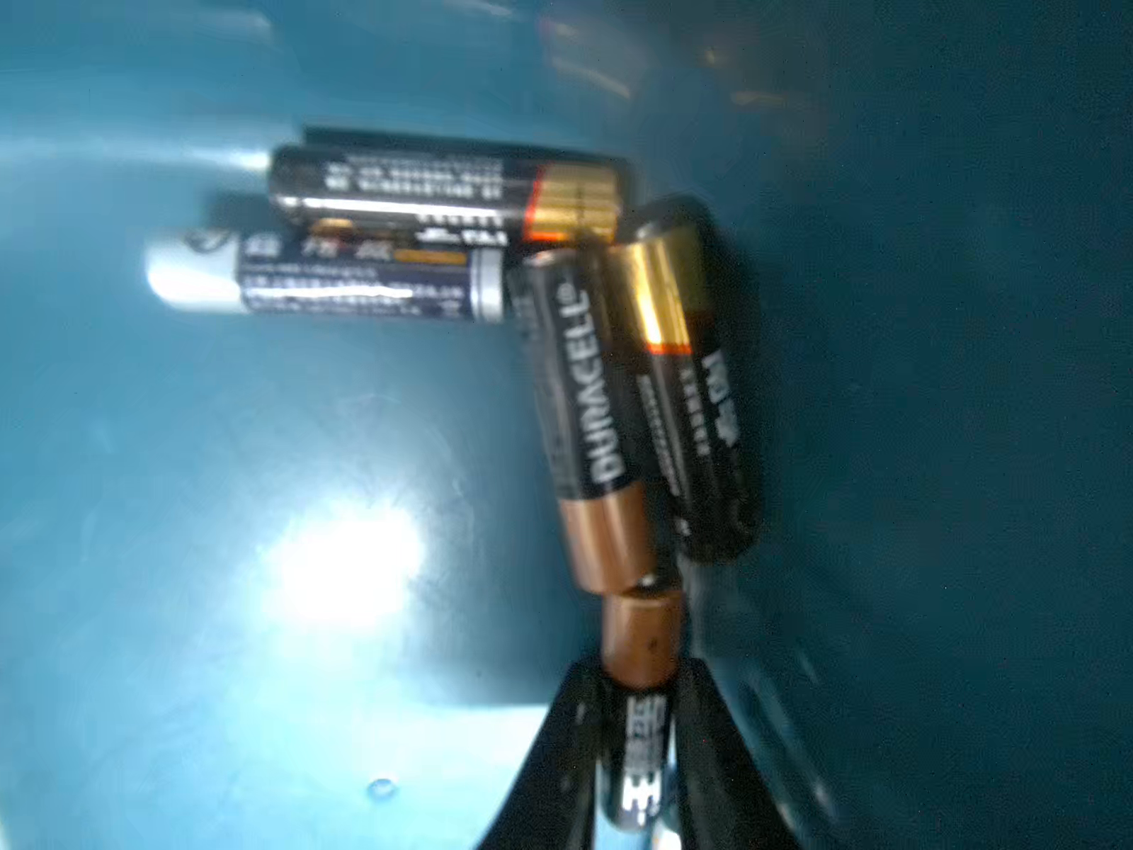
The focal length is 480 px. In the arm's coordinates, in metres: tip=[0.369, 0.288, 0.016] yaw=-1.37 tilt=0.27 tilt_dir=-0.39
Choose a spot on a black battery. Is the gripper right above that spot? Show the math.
Black battery: at (665, 258)
Where the gripper would land: (616, 689)
Error right in the image: about 0.003 m
Error up in the image: about 0.076 m
Image right, in the arm's axes = (cos(yaw), sin(yaw)) = (cos(-1.37), sin(-1.37)) = (0.199, -0.980)
Image up, in the arm's axes = (-sin(yaw), cos(yaw)) = (0.980, 0.199)
Move = error right * image right + error up * image up = 0.003 * (0.199, -0.980) + 0.076 * (0.980, 0.199) = (0.075, 0.012) m
New position = tip + move = (0.369, 0.288) + (0.075, 0.012) = (0.444, 0.300) m
Distance to move = sqrt(0.075^2 + 0.012^2) = 0.076 m
Lined up (within 0.02 m)? 0.076 >= 0.02, so no
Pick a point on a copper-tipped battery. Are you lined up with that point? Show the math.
Copper-tipped battery: at (556, 285)
Where the gripper would land: (616, 689)
Error right in the image: about -0.011 m
Error up in the image: about 0.073 m
Image right, in the arm's axes = (cos(yaw), sin(yaw)) = (cos(-1.37), sin(-1.37)) = (0.199, -0.980)
Image up, in the arm's axes = (-sin(yaw), cos(yaw)) = (0.980, 0.199)
Move = error right * image right + error up * image up = -0.011 * (0.199, -0.980) + 0.073 * (0.980, 0.199) = (0.069, 0.025) m
New position = tip + move = (0.369, 0.288) + (0.069, 0.025) = (0.438, 0.313) m
Distance to move = sqrt(0.069^2 + 0.025^2) = 0.073 m
Lined up (within 0.02 m)? 0.073 >= 0.02, so no
